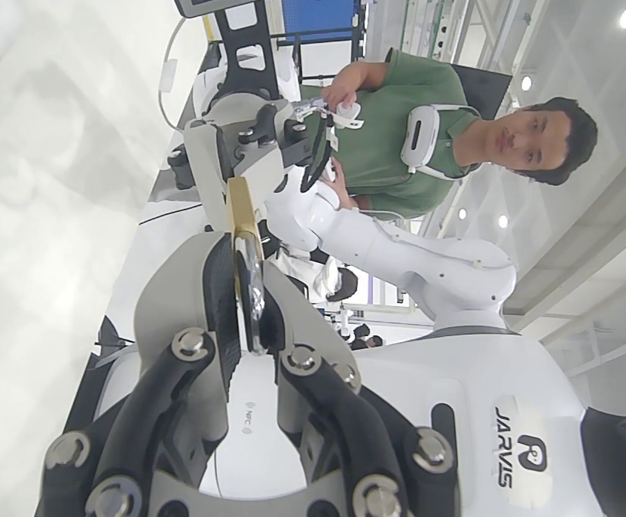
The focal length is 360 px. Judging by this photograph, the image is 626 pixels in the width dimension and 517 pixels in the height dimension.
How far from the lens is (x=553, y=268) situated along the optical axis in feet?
14.778

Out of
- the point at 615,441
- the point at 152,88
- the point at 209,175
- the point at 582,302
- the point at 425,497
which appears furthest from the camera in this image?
the point at 582,302

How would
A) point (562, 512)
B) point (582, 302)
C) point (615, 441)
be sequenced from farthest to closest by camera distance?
point (582, 302)
point (615, 441)
point (562, 512)

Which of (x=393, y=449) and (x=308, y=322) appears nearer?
(x=393, y=449)

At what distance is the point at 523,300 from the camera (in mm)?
5079

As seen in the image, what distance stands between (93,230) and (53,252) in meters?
0.076

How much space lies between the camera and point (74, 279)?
39.8cm

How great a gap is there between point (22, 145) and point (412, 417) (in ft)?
1.646

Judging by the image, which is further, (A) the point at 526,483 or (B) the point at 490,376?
(B) the point at 490,376

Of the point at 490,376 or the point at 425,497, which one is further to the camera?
the point at 490,376

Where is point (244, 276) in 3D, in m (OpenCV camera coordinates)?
(-0.022, 0.006, 0.114)

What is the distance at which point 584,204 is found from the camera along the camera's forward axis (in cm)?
395.4

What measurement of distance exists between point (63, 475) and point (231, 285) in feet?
0.223

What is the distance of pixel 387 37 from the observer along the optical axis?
5187mm

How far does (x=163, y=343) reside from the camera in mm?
89

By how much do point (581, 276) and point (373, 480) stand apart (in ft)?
15.652

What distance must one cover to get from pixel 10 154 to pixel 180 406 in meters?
0.362

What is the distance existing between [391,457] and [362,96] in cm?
117.7

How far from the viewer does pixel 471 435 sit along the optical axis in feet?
1.264

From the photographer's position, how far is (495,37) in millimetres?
4547

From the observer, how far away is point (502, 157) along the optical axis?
1048mm

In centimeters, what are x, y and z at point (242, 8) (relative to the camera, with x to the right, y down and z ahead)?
(-4.6, -16.7, 23.1)

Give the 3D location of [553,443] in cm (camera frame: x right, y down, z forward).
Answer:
(23.6, 18.2, 38.1)
